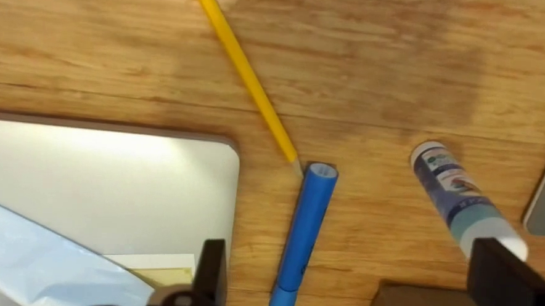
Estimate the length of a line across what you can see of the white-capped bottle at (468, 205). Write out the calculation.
Physical span ≈ 2.1 cm
Opposite edges: (446, 224), (482, 194)
Apparent span = √((482 − 446)² + (224 − 194)²) = 47 px
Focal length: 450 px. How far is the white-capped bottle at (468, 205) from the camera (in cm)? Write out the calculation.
Distance from the camera = focal length × physical span / apparent span = 450 × 2.1 / 47 = 20.1 cm
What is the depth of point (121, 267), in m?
0.281
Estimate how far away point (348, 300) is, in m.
0.337
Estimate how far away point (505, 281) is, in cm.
13.6
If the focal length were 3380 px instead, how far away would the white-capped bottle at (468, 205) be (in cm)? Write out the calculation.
Distance from the camera = focal length × physical span / apparent span = 3380 × 2.1 / 47 = 151.0 cm
